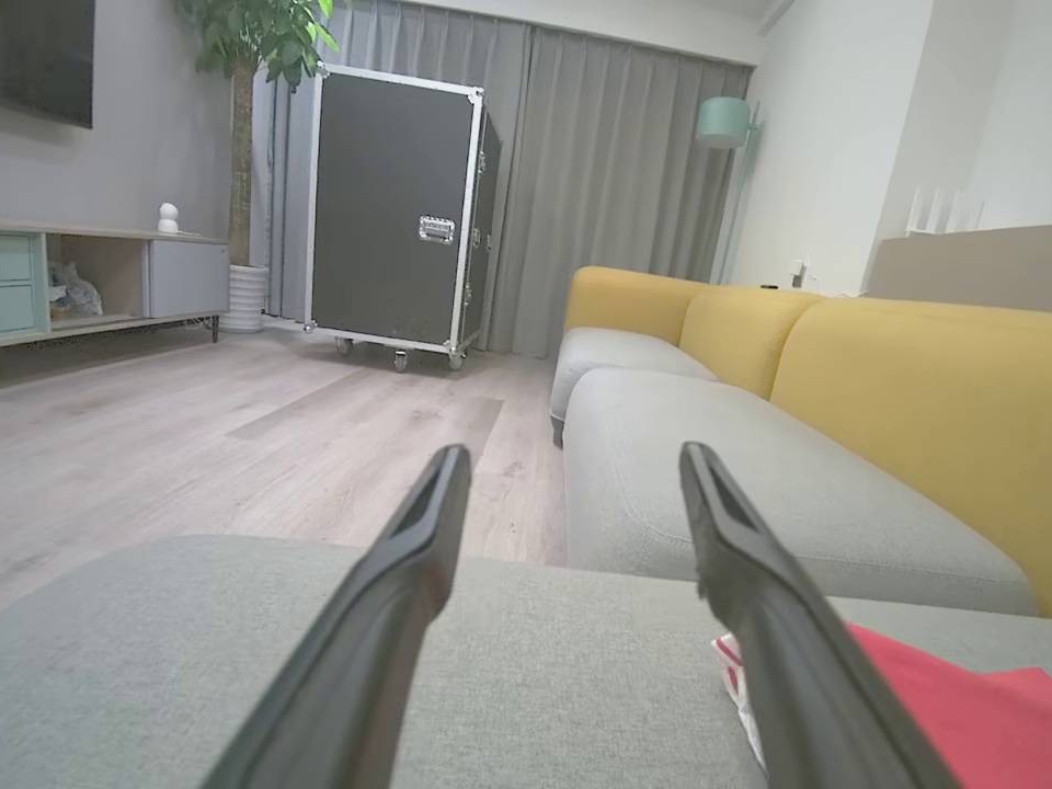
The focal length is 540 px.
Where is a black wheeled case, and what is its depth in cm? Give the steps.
Pixel: (395, 208)
Edges: (389, 346), (403, 76)
Size in pixels = sqrt((403 - 389)^2 + (346 - 76)^2) = 270 px
True size: about 117.0 cm
Distance from the camera = focal length * true size / size in pixels = 540 * 117.0 / 270 = 234.0 cm
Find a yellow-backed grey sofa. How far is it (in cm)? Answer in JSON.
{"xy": [967, 415], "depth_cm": 87.9}
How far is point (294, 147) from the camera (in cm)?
323.8
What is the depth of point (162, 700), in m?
0.252
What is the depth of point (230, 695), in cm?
26.1
